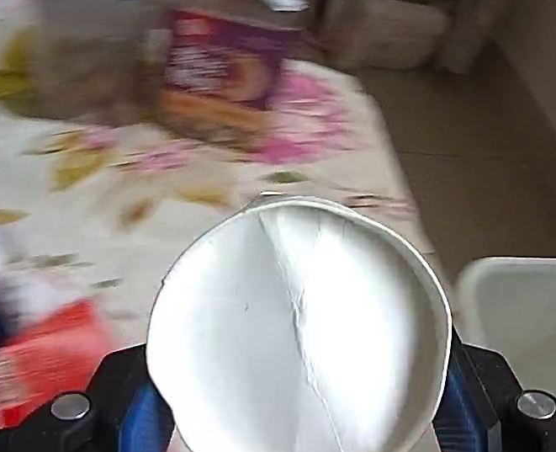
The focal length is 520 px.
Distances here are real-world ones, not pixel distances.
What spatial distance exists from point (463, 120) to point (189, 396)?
0.929 m

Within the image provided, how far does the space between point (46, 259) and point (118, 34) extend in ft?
0.524

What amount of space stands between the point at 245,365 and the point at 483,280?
328 millimetres

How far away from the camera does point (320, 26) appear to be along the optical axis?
0.947 m

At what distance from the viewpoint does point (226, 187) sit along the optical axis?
37.7 centimetres

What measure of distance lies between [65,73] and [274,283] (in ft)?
1.054

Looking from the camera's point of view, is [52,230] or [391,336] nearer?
[391,336]

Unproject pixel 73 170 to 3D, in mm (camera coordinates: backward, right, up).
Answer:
(-362, -152, 39)

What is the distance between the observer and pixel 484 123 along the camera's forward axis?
92.1 cm

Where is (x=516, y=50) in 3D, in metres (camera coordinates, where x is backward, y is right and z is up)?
(-0.916, 0.476, 0.344)

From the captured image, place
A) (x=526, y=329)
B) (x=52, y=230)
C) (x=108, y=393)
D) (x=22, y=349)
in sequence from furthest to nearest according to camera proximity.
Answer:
(x=526, y=329) > (x=52, y=230) > (x=22, y=349) > (x=108, y=393)

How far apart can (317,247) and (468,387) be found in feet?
0.128

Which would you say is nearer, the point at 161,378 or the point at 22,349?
the point at 161,378

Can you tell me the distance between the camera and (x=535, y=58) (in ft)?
2.819

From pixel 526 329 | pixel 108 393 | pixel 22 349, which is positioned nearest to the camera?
pixel 108 393

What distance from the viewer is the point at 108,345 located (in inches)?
9.81

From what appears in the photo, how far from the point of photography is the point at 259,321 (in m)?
0.096

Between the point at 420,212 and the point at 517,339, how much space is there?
0.318 meters

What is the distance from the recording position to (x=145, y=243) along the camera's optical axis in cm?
34.0

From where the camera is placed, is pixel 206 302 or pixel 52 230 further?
pixel 52 230

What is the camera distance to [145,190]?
14.31 inches

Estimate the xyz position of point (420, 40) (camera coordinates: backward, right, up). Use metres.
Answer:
(-0.901, 0.266, 0.345)

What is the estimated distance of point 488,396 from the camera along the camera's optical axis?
0.081 metres
